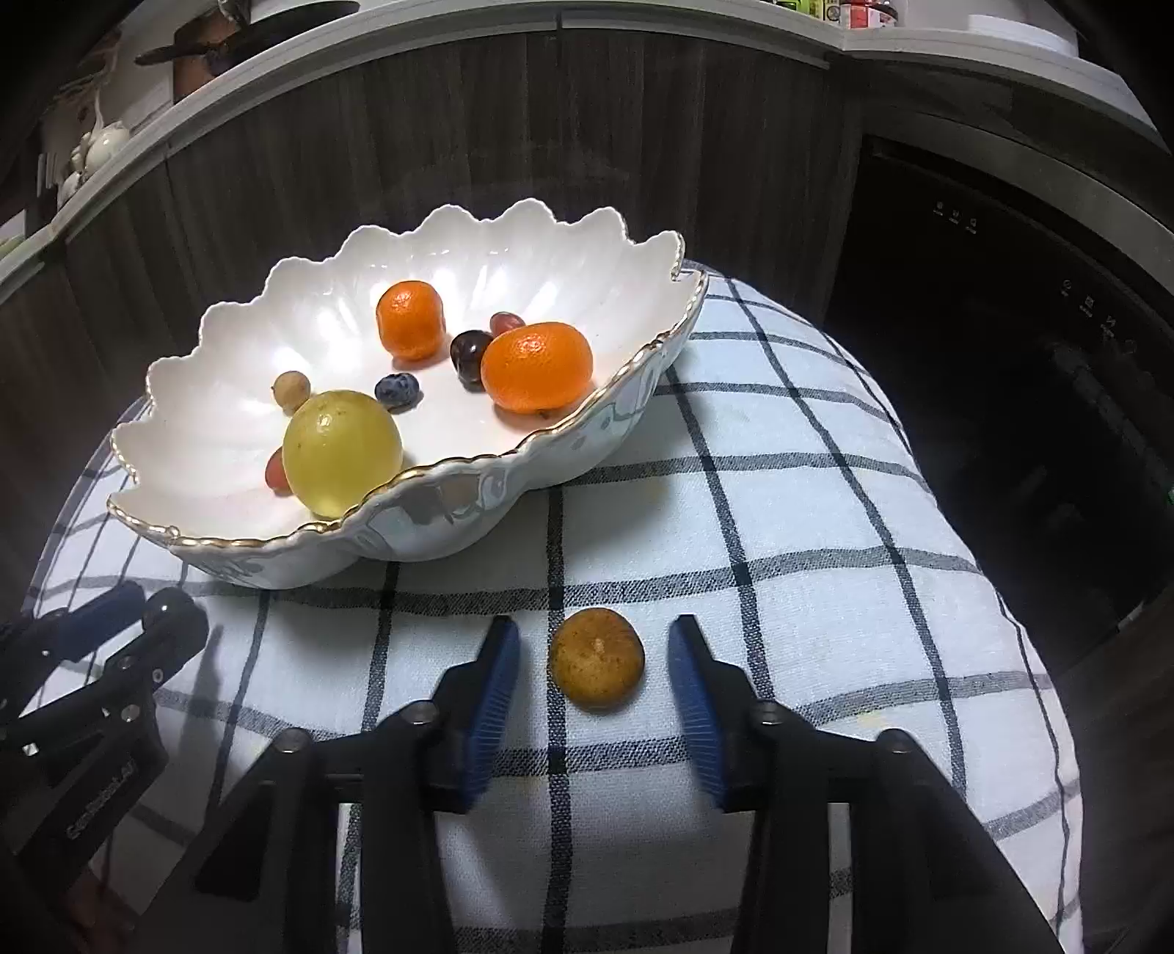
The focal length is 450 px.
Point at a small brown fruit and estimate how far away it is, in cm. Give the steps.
Pixel: (596, 659)
Endpoints: (556, 685), (638, 636)
Span in the image = sqrt((638 - 556)^2 + (685 - 636)^2) = 96 px
Physical span ≈ 2.5 cm
Depth = focal length * physical span / span in the image = 450 * 2.5 / 96 = 11.7 cm
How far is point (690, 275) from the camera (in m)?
0.153
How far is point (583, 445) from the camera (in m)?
0.122
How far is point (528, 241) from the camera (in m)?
0.251
